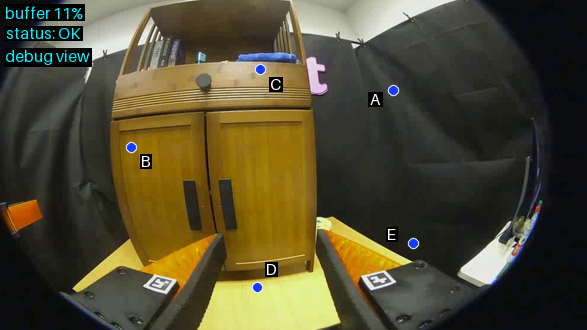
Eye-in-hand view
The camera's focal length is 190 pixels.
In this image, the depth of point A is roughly 1020 mm.
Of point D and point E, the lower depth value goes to point D.
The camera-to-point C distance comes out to 453 mm.
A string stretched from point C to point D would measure 790 mm.
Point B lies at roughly 351 mm from the camera.
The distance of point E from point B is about 1434 mm.
